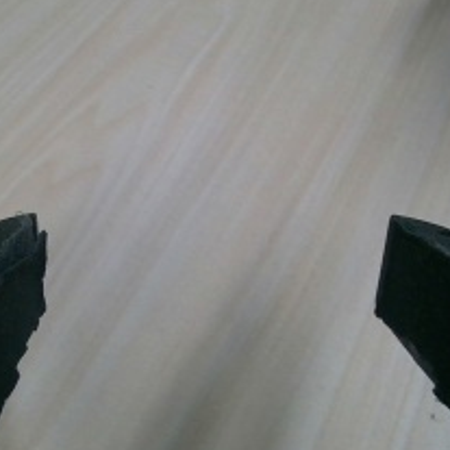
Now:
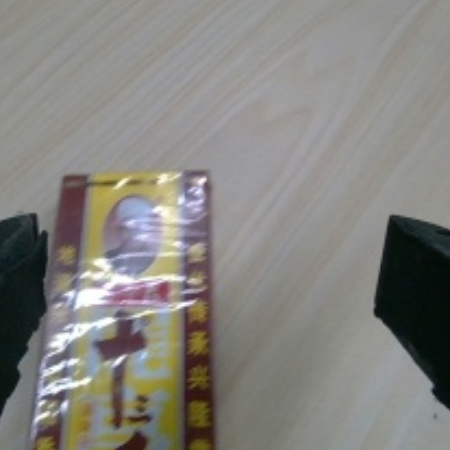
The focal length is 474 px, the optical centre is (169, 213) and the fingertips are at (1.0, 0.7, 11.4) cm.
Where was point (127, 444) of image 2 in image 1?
out of view
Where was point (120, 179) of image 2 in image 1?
out of view
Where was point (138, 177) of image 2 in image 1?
out of view
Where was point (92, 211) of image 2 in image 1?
out of view
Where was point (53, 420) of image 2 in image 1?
out of view
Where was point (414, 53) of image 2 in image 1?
[206, 91]
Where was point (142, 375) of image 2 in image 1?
out of view
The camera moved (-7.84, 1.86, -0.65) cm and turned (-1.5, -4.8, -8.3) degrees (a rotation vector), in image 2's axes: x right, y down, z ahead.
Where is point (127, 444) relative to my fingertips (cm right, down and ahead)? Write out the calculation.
Match in image 1: out of view, so can't triangulate
Depth by eye ~ 14.4 cm
Right of the camera = (x - centre x) * depth / focal length = (127 - 169) * 14.4 / 474 = -1.3 cm
Down from the camera = (y - centre y) * depth / focal length = (444 - 213) * 14.4 / 474 = 7.0 cm
From the fingertips = (right, down, depth) - fingertips = (-1.3, 7.0, 14.4) - (1.0, 0.7, 11.4) = (-2.3, 6.3, 3.0) cm
Between the fingers? no
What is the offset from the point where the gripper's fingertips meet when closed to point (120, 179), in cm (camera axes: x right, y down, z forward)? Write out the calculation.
Match in image 1: out of view, so can't triangulate
Depth by eye ~ 19.0 cm
Right of the camera = (x - centre x) * depth / focal length = (120 - 169) * 19.0 / 474 = -2.0 cm
Down from the camera = (y - centre y) * depth / focal length = (179 - 213) * 19.0 / 474 = -1.4 cm
From the fingertips = (right, down, depth) - fingertips = (-2.0, -1.4, 19.0) - (1.0, 0.7, 11.4) = (-3.0, -2.1, 7.6) cm
Between the fingers? no
